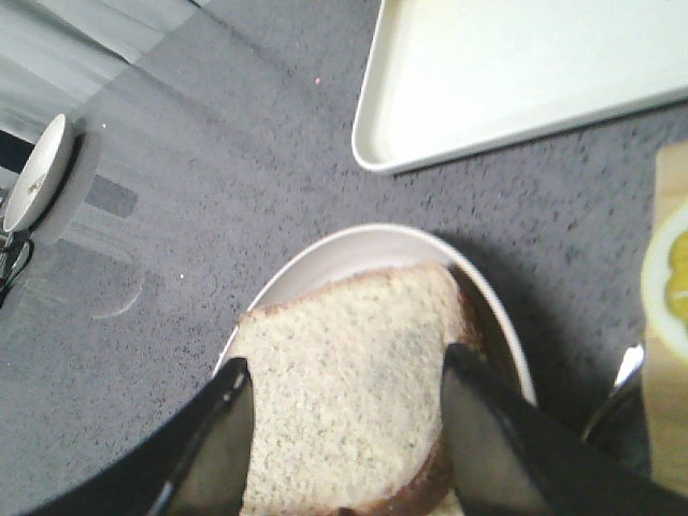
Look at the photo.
Query: At what distance from the camera does point x=670, y=403 appear?
Result: ~0.146 meters
Query: At what distance from the camera does point x=346, y=491 appear?
Result: ~0.172 meters
Query: At what distance from the camera does point x=57, y=314 appear?
Result: ~0.595 meters
Query: At what distance from the camera does point x=402, y=163 appear?
Result: ~0.264 meters
Query: At what distance from the camera does point x=513, y=96 appear?
Result: ~0.247 meters
Query: At what distance from the camera does point x=175, y=429 appear?
Result: ~0.083 meters
